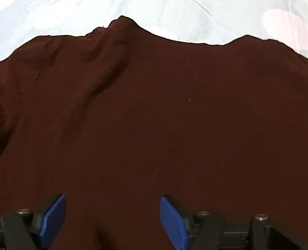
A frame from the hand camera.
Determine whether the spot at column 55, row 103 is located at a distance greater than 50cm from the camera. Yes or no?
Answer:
No
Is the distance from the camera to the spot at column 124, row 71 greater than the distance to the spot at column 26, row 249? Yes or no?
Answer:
Yes
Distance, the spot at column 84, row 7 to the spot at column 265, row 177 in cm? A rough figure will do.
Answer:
The actual distance between the spot at column 84, row 7 and the spot at column 265, row 177 is close to 32cm.
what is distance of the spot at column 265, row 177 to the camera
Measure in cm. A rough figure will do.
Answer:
The depth of the spot at column 265, row 177 is 20cm.
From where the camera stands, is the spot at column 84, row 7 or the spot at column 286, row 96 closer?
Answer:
Of the spot at column 84, row 7 and the spot at column 286, row 96, nearest the camera position is the spot at column 286, row 96.
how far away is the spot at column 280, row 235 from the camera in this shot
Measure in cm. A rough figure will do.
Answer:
From the look of it, the spot at column 280, row 235 is 8cm from the camera.
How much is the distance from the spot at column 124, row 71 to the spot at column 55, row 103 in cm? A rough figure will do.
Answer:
Taking depth into account, the spot at column 124, row 71 and the spot at column 55, row 103 are 8cm apart.
